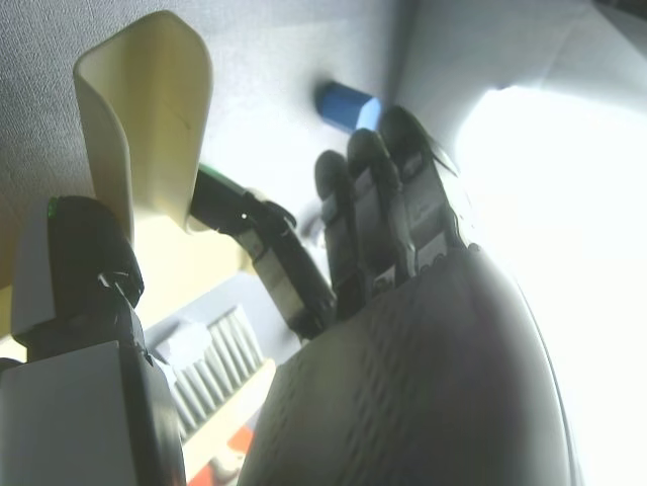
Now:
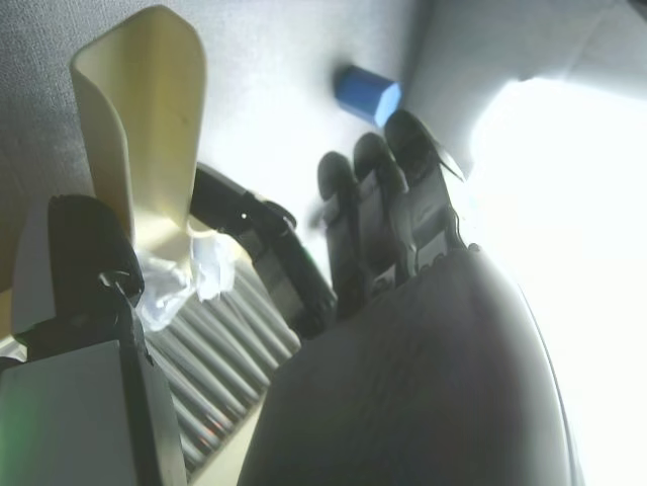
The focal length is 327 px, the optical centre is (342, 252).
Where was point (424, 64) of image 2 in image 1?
[406, 74]
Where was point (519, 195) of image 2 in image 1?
[504, 199]
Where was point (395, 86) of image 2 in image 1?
[375, 100]
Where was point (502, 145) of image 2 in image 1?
[486, 150]
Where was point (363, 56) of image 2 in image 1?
[343, 72]
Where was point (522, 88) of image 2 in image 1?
[500, 96]
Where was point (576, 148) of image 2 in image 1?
[556, 152]
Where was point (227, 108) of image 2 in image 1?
[211, 132]
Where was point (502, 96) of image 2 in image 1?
[483, 104]
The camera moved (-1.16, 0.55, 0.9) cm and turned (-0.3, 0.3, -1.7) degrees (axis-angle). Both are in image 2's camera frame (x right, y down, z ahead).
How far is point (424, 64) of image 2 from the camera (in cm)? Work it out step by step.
Same point in image 1: (406, 74)
Lens distortion: small
Corrected for the turn = (406, 74) rotated by (0.3, -0.3, 1.7) degrees = (410, 74)
Parallax in x = 410 - 424 = -14 px
Pixels from centre = 410 - 342 = 68 px
Depth = (focal length * move right - pixels from centre * move ahead) / parallax = (327 * (-1.16) - 68 * 0.9) / (-14) = (-379.32 - 61.2) / (-14) = -440.52 / (-14) = 31.5 cm
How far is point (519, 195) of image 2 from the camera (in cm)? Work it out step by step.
Same point in image 1: (504, 199)
Lens distortion: small
Corrected for the turn = (504, 199) rotated by (0.3, -0.3, 1.7) degrees = (504, 202)
Parallax in x = 504 - 519 = -15 px
Pixels from centre = 504 - 342 = 162 px
Depth = (focal length * move right - pixels from centre * move ahead) / parallax = (327 * (-1.16) - 162 * 0.9) / (-15) = (-379.32 - 145.8) / (-15) = -525.12 / (-15) = 35.0 cm
